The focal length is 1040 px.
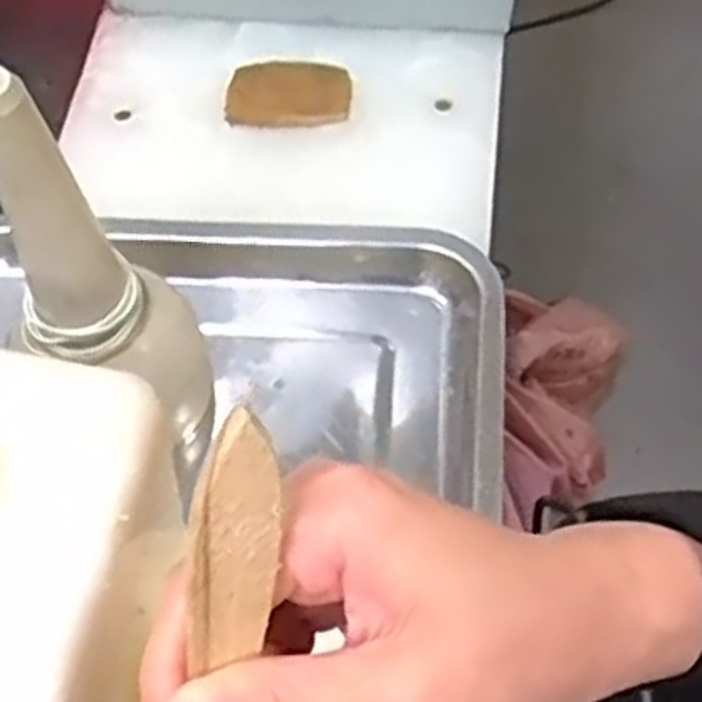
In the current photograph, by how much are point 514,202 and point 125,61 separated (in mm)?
1065

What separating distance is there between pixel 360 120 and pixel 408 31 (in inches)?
3.01

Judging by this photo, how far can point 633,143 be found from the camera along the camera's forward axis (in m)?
1.75

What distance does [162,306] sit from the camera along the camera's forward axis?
0.47 m

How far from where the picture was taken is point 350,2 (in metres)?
0.63

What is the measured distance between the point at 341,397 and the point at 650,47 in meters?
1.53

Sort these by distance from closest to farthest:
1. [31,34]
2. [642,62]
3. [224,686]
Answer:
[224,686]
[31,34]
[642,62]

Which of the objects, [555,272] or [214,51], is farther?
[555,272]

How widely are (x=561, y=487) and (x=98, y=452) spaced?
102.7 cm

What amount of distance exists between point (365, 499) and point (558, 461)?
1065 mm

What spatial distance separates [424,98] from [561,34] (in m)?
1.32

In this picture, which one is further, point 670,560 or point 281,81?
point 281,81

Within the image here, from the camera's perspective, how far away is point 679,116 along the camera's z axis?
1784 mm

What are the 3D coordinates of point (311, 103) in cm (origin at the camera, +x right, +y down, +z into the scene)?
(-2.3, -13.7, 59.0)

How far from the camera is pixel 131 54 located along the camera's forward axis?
62.7 centimetres

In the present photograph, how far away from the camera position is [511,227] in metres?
1.61

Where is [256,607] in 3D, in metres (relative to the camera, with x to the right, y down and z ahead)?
(-0.019, 0.052, 0.206)

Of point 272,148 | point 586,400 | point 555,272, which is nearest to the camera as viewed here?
point 272,148

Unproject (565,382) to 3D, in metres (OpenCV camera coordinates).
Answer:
(0.261, 0.040, 1.299)

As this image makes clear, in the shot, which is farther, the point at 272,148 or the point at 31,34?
the point at 31,34

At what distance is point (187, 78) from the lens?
2.041ft

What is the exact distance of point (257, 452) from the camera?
0.632 feet

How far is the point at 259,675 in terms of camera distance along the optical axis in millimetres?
204
